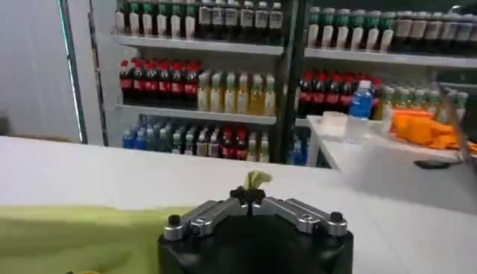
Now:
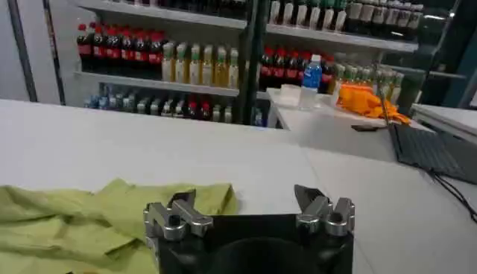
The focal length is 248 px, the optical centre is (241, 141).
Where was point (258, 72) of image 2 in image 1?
[296, 99]
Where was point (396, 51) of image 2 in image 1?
[454, 68]
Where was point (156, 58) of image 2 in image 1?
[191, 88]
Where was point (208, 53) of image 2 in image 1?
[243, 81]
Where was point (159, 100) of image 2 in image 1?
[195, 129]
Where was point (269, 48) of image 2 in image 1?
[307, 73]
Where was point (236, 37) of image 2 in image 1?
[273, 64]
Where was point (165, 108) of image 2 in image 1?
[200, 138]
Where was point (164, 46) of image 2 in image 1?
[199, 76]
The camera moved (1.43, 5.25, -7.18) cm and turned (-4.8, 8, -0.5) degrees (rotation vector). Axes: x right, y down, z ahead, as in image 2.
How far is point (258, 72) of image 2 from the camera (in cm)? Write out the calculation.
In image 1: (296, 99)
Lens distortion: small
Without the rotation = (296, 99) rotated by (4.8, -8, 0.5) degrees = (262, 79)
Parallax in y = 79 - 72 = 7 px, too small to triangulate
Depth by eye ≈ 126.8 cm
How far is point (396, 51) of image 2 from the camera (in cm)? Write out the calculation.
In image 1: (454, 68)
Lens distortion: small
Without the rotation = (454, 68) rotated by (4.8, -8, 0.5) degrees = (405, 55)
Parallax in x = 405 - 396 = 9 px, too small to triangulate
Depth by eye ≈ 151.8 cm
